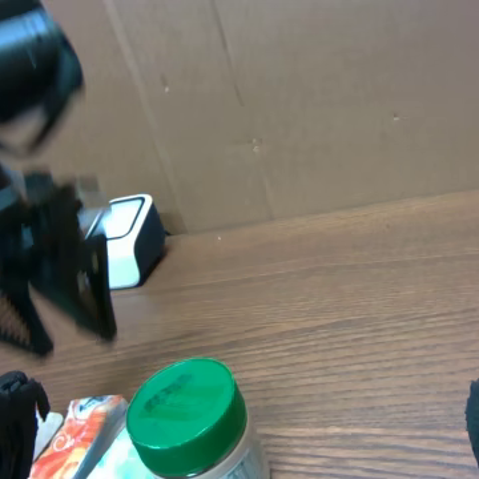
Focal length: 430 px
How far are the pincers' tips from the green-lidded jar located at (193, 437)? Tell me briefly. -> Straight-line range from the fingertips to the green-lidded jar located at (193, 437): 5.8 in.
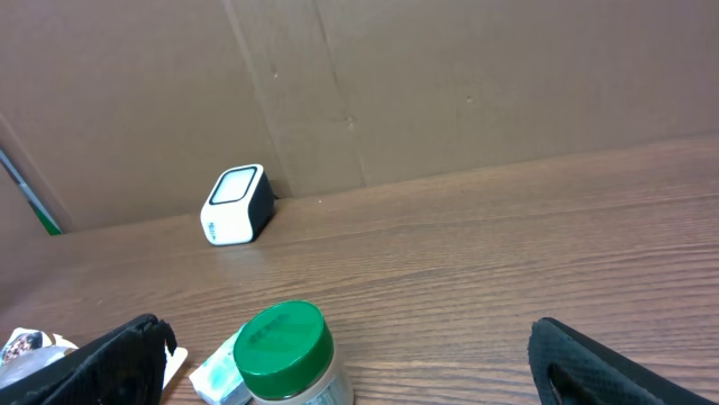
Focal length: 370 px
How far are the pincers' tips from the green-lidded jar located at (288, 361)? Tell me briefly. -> Straight-line range from the fingertips to the green-lidded jar located at (288, 361): 6.1 in.
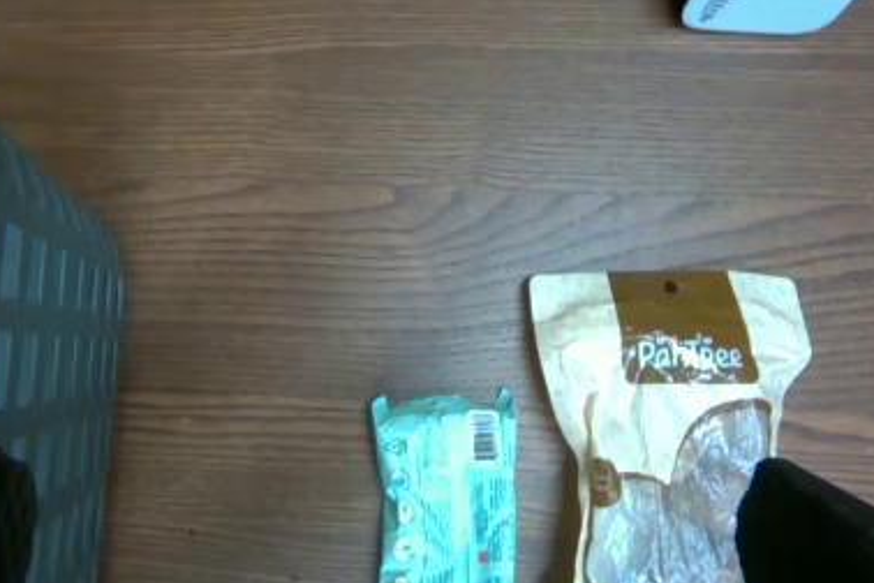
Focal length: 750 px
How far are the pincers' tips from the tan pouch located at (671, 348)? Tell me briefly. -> Straight-line range from the fingertips to the tan pouch located at (671, 348): 13.2 in.
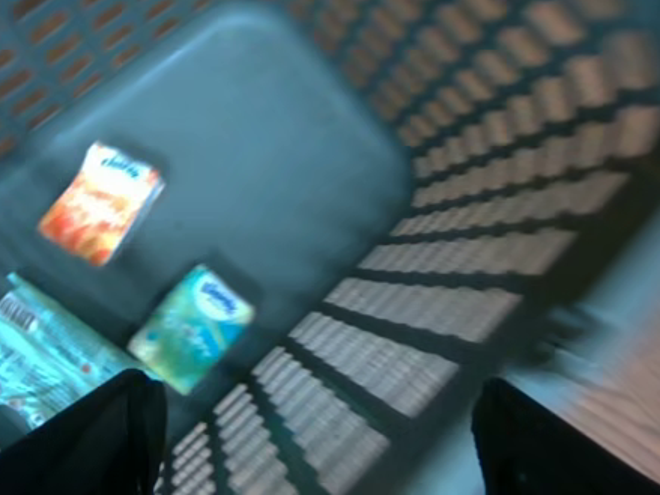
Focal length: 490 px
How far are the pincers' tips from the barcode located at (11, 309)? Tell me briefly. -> Straight-line range from the fingertips to the barcode located at (11, 309): 12.1 in.
